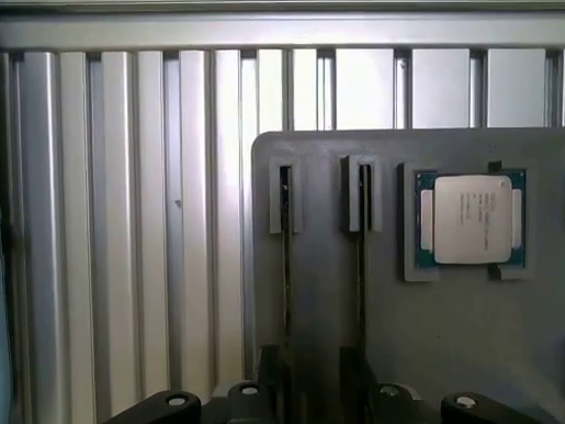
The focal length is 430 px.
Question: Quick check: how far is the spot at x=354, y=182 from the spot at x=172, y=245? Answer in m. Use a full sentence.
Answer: Between the spot at x=354, y=182 and the spot at x=172, y=245, the distance is 0.103 m.

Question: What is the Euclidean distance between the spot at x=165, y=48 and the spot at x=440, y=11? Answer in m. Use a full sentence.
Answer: Taking depth into account, the spot at x=165, y=48 and the spot at x=440, y=11 are 0.147 m apart.

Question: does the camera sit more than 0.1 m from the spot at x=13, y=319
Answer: yes

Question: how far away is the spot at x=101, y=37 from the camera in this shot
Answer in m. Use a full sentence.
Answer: In this image, the depth of the spot at x=101, y=37 is roughly 0.227 m.

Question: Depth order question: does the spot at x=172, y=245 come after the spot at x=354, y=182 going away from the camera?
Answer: yes

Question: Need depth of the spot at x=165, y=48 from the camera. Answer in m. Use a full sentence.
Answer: As far as I can tell, the spot at x=165, y=48 is 0.229 m from the camera.

